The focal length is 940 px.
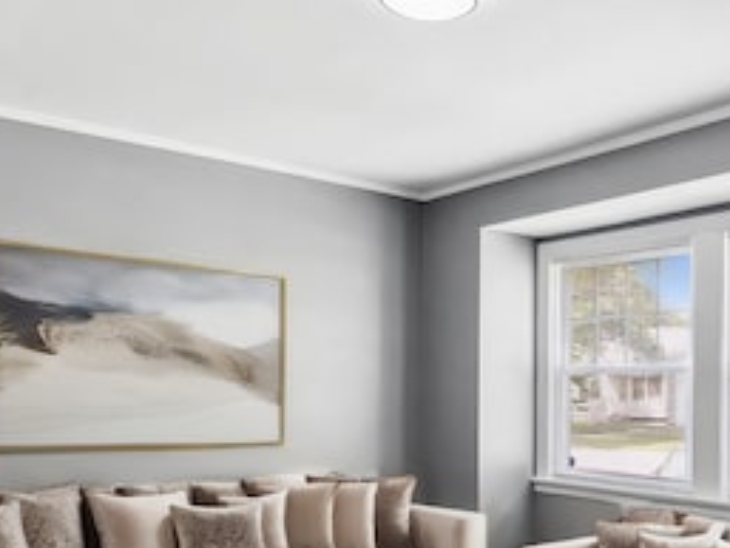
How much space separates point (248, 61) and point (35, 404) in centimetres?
191

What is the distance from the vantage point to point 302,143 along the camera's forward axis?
4.97 m

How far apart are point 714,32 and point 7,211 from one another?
316 centimetres

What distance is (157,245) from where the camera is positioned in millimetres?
4987

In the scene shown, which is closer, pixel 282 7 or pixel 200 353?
pixel 282 7

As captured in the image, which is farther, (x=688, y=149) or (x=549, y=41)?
(x=688, y=149)

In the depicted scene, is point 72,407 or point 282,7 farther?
point 72,407

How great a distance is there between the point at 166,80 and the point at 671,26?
6.66 feet

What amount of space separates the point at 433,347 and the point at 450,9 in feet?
9.67

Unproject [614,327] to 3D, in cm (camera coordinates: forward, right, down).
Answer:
(528, 144, 31)

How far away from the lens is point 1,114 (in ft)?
15.2

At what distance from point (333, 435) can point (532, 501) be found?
49.4 inches

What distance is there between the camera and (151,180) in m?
5.01

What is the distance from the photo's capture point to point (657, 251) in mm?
4978

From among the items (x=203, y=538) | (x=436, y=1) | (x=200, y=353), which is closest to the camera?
(x=436, y=1)

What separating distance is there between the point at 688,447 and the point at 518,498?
1220mm

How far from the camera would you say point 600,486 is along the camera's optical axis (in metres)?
5.11

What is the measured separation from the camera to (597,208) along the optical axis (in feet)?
16.0

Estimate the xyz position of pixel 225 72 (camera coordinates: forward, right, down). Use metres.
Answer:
(3.99, -0.52, -0.77)

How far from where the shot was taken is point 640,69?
146 inches

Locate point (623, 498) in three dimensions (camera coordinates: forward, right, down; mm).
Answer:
(4865, 1396, 1210)

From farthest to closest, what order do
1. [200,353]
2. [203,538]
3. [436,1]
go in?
[200,353] → [203,538] → [436,1]

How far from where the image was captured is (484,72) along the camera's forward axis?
3.82 metres
